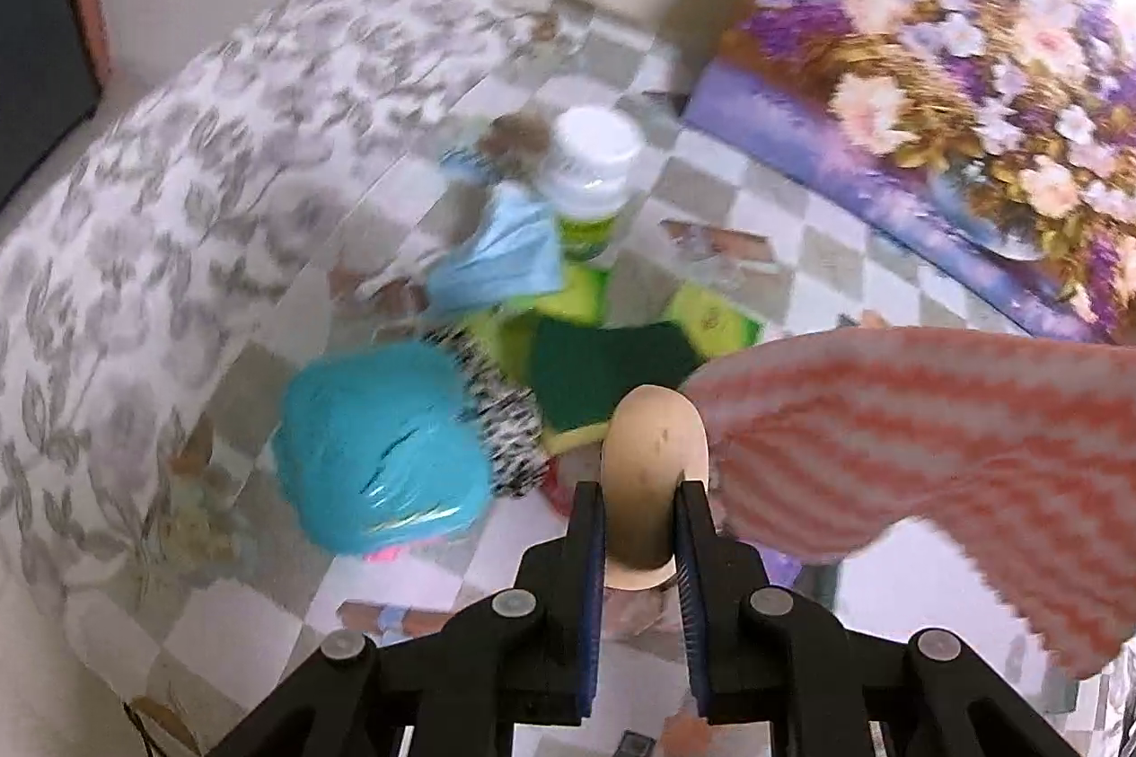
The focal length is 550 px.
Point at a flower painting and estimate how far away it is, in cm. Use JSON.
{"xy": [937, 49], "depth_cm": 37.7}
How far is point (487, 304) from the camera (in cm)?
30.2
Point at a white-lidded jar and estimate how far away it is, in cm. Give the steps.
Location: (582, 179)
Opposite edges: (541, 167), (628, 195)
Apparent size = sqrt((628 - 541)^2 + (195 - 167)^2) = 91 px
True size ≈ 5.4 cm
Distance = focal length * true size / apparent size = 550 * 5.4 / 91 = 32.6 cm
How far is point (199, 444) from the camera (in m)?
0.24
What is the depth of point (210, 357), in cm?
26.6
